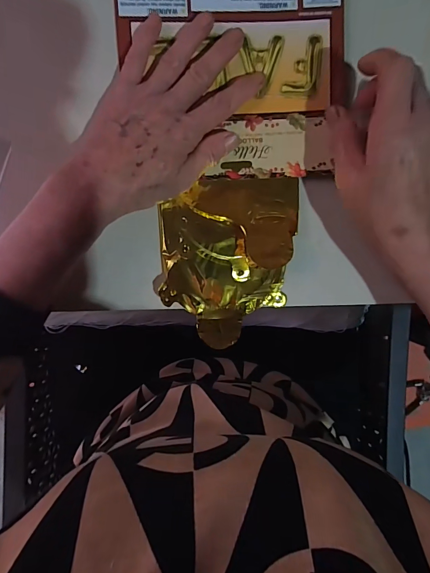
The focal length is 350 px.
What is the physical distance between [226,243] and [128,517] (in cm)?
22.0

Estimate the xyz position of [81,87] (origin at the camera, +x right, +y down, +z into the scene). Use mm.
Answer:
(-115, -171, 300)

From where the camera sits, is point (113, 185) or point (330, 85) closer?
point (113, 185)

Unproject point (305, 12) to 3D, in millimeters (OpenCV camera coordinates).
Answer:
(77, -232, 301)

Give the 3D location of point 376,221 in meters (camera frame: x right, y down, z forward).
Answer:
(0.122, -0.050, 0.269)

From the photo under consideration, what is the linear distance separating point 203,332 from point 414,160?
0.217 m

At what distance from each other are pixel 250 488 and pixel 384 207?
0.210 metres

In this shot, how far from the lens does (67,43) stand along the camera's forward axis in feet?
0.967

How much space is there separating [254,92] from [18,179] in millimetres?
217

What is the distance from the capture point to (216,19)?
0.968 feet

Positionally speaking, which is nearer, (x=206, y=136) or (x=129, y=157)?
(x=129, y=157)

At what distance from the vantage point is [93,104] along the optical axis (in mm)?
301

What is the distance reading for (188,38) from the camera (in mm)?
285

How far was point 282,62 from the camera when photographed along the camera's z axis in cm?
30.6

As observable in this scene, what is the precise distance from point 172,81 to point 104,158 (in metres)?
0.088

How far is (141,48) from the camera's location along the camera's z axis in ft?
0.939

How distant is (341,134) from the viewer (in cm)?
28.3

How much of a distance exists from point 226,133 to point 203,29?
8.2 centimetres

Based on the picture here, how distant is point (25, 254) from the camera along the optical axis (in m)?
0.245

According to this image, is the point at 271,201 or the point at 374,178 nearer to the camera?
the point at 374,178

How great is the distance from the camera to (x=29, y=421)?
18.33 inches
